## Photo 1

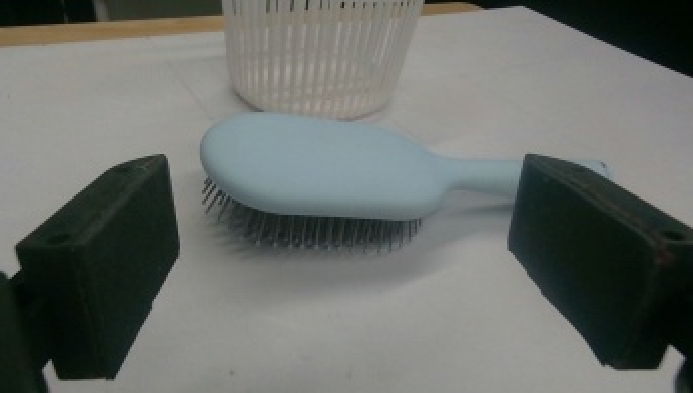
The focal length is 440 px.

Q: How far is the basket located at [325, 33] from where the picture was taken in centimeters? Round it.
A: 26
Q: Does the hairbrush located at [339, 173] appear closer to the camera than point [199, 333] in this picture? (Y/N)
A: N.
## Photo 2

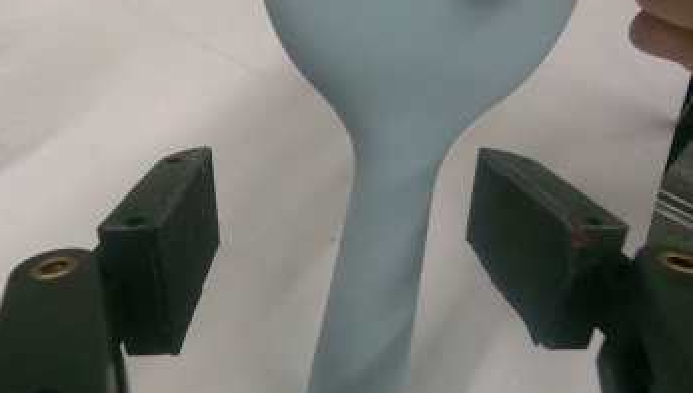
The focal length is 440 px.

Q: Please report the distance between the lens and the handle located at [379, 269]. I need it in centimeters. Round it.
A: 11
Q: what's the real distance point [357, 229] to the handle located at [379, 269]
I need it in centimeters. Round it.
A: 1
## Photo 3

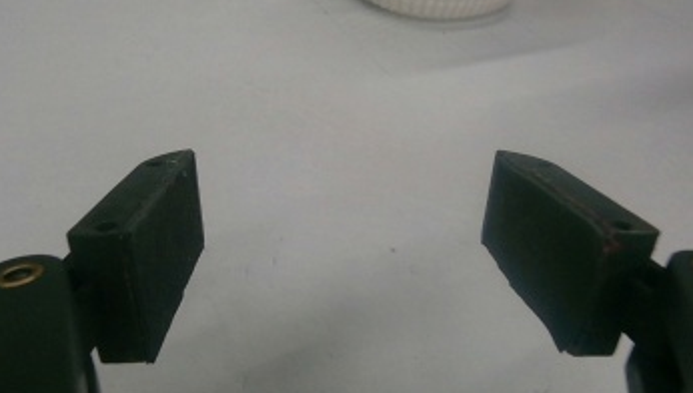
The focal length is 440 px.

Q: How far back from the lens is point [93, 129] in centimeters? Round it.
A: 18
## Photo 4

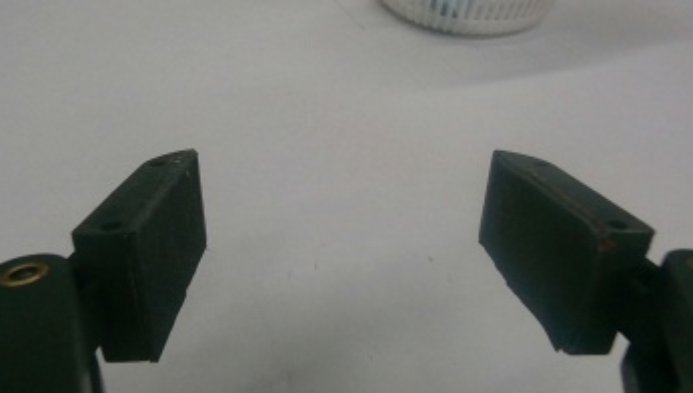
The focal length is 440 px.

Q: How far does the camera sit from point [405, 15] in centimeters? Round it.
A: 29
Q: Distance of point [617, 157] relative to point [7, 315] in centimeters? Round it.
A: 25
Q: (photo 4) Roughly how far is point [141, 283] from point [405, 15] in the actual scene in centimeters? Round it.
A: 26
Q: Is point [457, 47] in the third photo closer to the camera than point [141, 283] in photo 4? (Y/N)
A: N.
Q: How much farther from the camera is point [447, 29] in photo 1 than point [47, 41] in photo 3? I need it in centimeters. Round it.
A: 30
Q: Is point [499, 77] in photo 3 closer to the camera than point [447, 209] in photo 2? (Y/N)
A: N.
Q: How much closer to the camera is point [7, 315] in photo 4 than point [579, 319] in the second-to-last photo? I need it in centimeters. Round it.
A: 2
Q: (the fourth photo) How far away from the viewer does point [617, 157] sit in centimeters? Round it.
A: 22
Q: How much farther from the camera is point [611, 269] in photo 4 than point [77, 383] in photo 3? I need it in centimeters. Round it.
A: 3
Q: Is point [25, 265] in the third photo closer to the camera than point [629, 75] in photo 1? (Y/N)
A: Y.
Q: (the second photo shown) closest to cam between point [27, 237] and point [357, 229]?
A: point [357, 229]
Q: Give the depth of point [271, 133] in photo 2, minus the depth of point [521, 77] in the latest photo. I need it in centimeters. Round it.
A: -4
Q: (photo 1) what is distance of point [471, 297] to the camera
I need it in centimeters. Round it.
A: 20
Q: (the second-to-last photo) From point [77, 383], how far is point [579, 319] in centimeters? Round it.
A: 8
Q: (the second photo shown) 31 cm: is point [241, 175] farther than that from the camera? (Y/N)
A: N.
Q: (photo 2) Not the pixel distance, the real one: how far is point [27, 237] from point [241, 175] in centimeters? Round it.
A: 9
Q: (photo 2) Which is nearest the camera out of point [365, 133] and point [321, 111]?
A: point [365, 133]
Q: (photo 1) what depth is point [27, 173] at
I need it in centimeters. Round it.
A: 22
